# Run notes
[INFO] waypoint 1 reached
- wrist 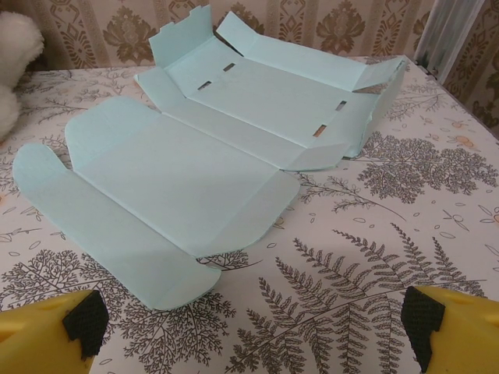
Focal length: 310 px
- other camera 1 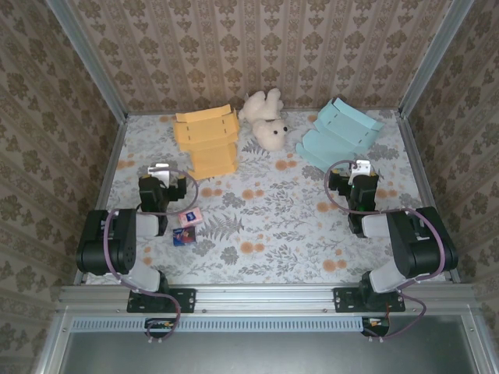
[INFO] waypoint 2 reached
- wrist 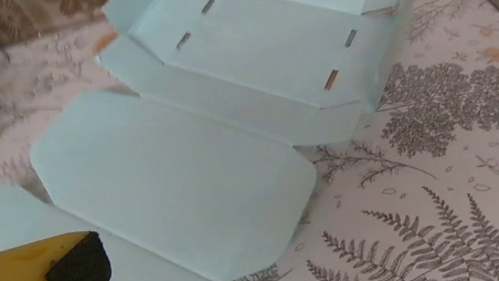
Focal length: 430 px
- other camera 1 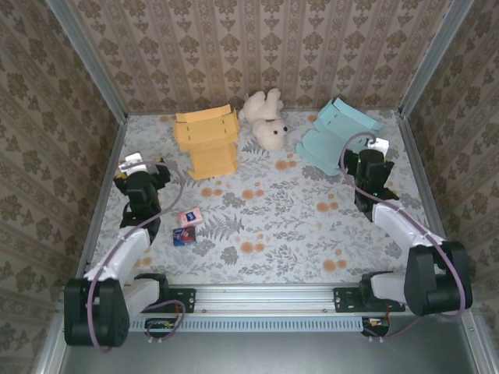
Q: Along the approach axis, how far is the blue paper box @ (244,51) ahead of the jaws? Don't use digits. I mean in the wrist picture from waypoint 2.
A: twenty-nine centimetres
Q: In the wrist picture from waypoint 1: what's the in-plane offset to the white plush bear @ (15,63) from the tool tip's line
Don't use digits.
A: twenty-five centimetres left and five centimetres up
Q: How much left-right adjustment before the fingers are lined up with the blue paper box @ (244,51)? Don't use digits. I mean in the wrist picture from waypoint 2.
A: six centimetres left
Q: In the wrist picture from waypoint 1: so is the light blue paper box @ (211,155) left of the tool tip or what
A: yep
